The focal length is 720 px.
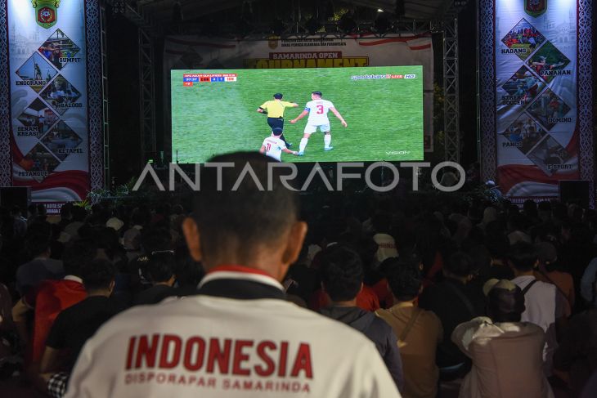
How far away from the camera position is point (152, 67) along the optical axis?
50.6 ft

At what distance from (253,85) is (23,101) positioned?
4.59 metres

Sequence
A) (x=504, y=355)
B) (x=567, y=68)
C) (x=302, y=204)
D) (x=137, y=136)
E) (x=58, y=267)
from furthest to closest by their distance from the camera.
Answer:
(x=137, y=136) → (x=567, y=68) → (x=302, y=204) → (x=58, y=267) → (x=504, y=355)

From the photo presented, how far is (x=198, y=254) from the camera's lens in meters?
1.52

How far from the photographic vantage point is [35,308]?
3945 millimetres

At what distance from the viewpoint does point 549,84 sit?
1432 centimetres

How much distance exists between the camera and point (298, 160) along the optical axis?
1510 centimetres

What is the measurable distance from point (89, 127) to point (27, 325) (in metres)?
10.4

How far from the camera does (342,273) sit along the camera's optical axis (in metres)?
3.23

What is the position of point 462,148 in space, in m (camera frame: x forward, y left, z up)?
(18.55, -4.21, 1.30)

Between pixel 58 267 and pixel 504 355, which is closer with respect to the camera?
pixel 504 355

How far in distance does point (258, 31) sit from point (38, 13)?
434 centimetres

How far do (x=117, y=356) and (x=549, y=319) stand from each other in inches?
128

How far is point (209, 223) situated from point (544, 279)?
372cm

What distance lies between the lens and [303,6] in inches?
650

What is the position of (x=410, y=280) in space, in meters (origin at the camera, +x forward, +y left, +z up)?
(3.56, -0.55, -0.40)

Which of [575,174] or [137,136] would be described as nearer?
[575,174]

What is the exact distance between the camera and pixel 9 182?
1448 cm

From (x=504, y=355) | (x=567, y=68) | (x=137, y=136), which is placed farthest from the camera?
(x=137, y=136)

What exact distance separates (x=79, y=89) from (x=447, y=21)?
7570 mm

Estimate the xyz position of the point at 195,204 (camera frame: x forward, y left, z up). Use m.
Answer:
(1.51, 0.22, -0.01)

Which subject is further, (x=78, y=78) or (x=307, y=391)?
(x=78, y=78)

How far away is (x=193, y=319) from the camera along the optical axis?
1267 millimetres
